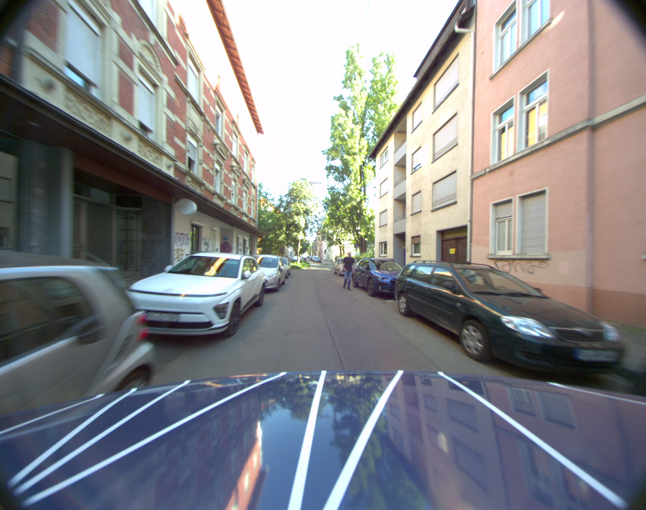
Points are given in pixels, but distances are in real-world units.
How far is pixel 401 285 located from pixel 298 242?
2570 cm

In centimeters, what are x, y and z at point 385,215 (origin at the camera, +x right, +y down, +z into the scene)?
(545, -373, 2025)

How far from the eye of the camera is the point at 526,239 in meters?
7.17

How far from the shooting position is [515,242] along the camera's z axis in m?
7.37

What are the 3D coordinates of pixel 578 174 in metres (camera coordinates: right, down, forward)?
(6.39, -2.08, 5.71)

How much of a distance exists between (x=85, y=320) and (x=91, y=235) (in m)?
7.50

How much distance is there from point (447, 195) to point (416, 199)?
10.6 feet

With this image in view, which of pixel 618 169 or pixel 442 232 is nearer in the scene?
pixel 618 169

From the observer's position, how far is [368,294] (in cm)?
912

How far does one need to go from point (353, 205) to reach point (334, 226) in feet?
29.9

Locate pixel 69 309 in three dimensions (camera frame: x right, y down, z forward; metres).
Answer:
(-1.75, 0.35, 1.56)

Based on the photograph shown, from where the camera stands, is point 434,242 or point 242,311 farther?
point 434,242

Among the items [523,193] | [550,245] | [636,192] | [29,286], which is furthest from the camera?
[523,193]

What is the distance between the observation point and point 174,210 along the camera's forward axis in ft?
25.0

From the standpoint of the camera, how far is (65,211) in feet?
14.3

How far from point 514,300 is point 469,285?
3.66 ft

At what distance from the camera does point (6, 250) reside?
403 centimetres

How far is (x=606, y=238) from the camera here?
17.3ft

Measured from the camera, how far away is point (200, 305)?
147 inches

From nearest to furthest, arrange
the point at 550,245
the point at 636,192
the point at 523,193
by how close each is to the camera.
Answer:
the point at 636,192 → the point at 550,245 → the point at 523,193

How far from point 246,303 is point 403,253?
598 inches

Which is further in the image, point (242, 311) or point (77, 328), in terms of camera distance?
point (242, 311)

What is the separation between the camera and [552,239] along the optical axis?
6285 mm
